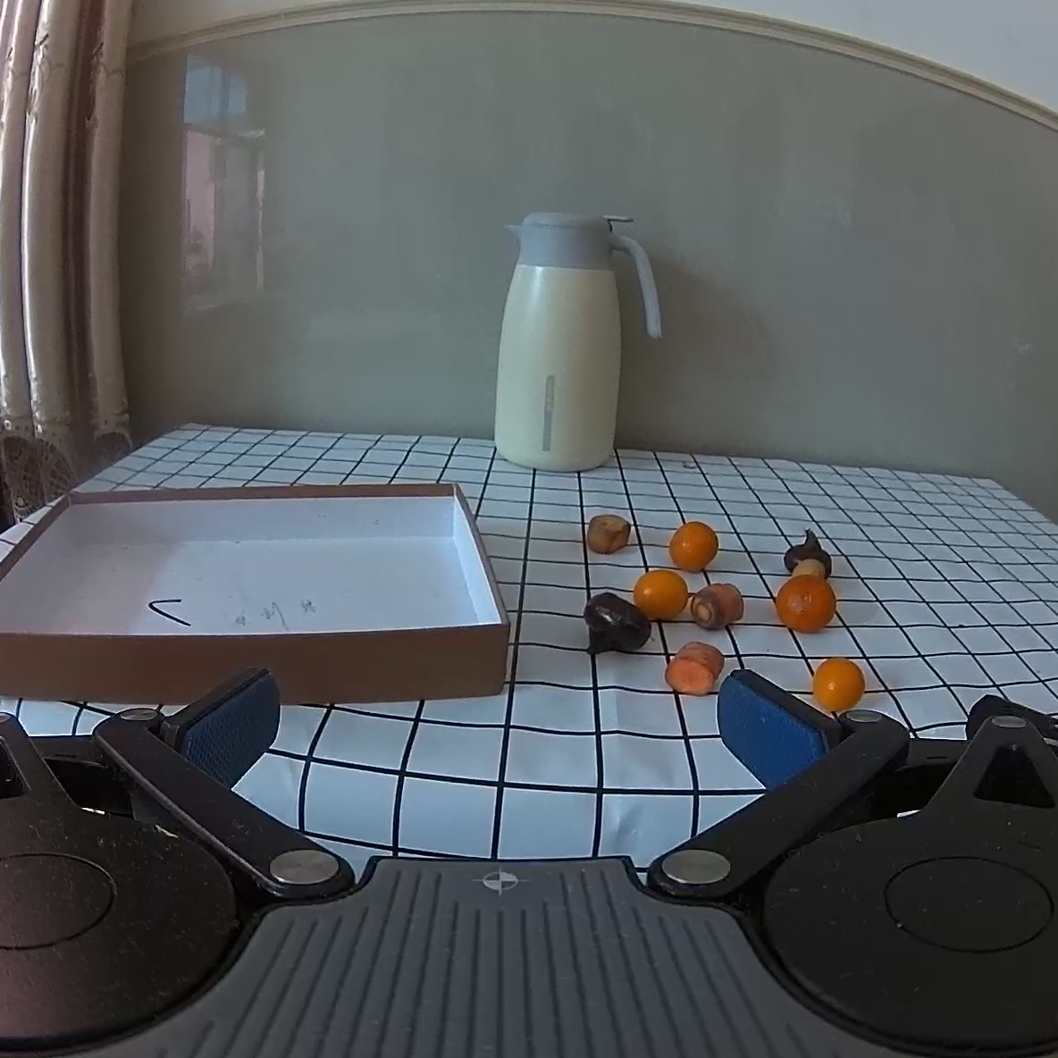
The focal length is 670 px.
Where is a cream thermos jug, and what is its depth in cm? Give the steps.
Position in the image: (558, 365)
Opposite edges: (569, 471), (589, 217)
Span in pixels = √((589 - 569)² + (471 - 217)²) = 255 px
Physical span ≈ 26.1 cm
Distance = focal length × physical span / span in pixels = 670 × 26.1 / 255 = 68.6 cm
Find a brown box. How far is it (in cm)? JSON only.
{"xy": [359, 591], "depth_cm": 44.0}
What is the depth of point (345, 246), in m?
0.74
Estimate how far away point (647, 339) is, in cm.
75.2
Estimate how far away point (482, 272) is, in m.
0.74
